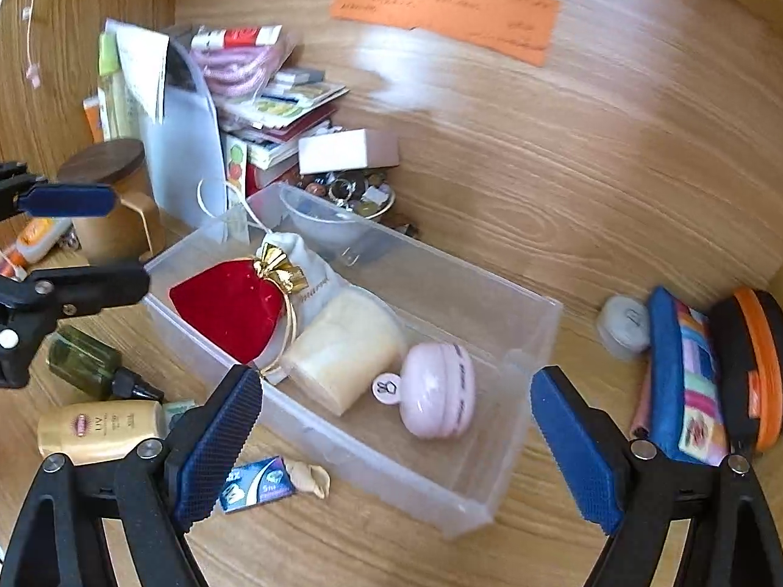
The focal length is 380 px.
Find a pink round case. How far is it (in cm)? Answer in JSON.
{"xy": [439, 398], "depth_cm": 19.8}
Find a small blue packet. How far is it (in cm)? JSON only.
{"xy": [257, 489], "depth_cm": 18.9}
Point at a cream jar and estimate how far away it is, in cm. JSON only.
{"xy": [348, 349], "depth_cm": 21.8}
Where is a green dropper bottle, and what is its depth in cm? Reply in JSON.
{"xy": [95, 364], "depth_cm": 19.2}
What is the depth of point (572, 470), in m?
0.074
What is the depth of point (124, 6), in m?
0.279
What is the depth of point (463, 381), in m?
0.205
